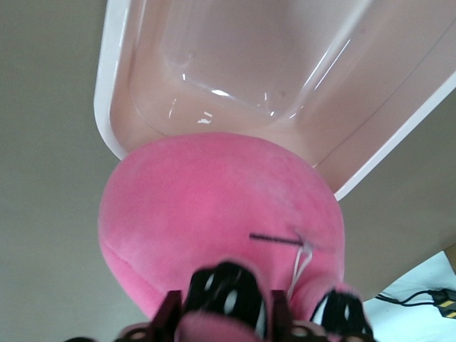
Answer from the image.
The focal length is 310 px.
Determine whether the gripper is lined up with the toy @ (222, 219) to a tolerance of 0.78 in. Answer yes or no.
No.
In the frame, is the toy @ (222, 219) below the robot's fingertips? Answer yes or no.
No.
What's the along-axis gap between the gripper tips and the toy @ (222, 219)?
Something like 2.7 cm.
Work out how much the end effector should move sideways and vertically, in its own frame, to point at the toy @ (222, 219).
Shift 0.3 cm to the left and 4.1 cm up.
